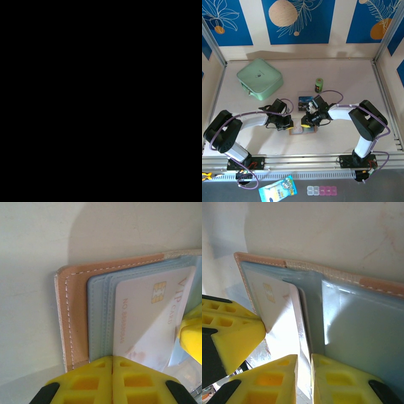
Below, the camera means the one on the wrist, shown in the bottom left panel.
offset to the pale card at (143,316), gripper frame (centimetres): right: 1.6, up: 2.7, forward: 0.8
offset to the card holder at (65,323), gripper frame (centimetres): left: 2.0, up: 3.4, back: 1.0
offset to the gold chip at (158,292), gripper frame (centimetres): right: 2.4, up: 3.9, forward: 1.2
